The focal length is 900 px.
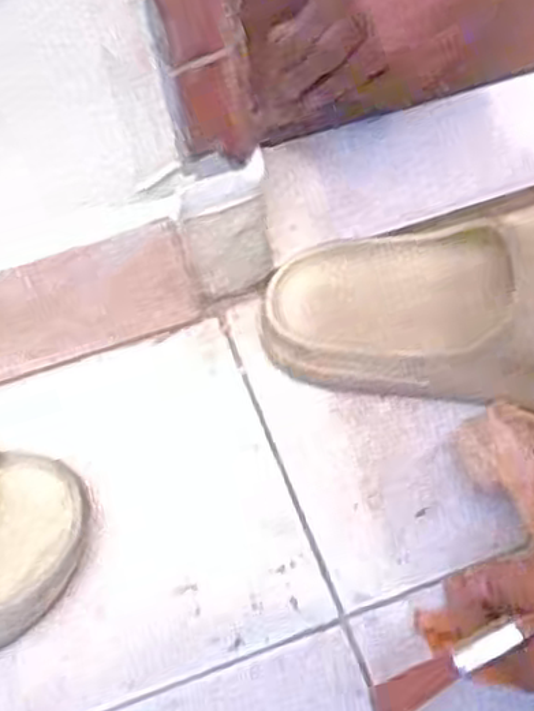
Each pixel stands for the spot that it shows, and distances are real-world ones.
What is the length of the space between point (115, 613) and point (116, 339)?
0.17 m

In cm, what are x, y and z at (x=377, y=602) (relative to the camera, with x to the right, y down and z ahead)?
(6.1, 13.5, 48.3)

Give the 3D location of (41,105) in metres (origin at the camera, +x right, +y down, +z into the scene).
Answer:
(-0.102, -0.113, 0.420)

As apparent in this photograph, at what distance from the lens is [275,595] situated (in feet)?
1.60

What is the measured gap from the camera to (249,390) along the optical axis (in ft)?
1.81

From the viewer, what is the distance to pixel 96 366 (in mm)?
583

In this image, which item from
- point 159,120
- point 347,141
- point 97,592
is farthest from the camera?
point 347,141

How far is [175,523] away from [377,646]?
0.447 feet

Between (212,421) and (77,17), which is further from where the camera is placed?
(212,421)

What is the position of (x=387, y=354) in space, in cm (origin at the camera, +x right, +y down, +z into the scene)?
(7.0, -0.1, 51.8)

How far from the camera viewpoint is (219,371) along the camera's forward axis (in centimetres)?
56.6

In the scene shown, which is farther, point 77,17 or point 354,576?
point 354,576

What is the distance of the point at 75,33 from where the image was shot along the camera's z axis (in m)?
0.40

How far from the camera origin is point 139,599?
0.49 metres

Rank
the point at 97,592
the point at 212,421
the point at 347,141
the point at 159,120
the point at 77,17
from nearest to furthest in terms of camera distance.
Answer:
the point at 77,17 → the point at 159,120 → the point at 97,592 → the point at 212,421 → the point at 347,141

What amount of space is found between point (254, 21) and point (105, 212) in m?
0.14

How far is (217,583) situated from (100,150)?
237 millimetres

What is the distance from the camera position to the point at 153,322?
0.57m

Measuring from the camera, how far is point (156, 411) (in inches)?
22.26

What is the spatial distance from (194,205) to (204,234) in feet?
0.09

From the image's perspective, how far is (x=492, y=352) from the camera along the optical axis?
1.670 ft

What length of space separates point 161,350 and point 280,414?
0.295 ft

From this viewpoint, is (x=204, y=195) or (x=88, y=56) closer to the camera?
(x=88, y=56)
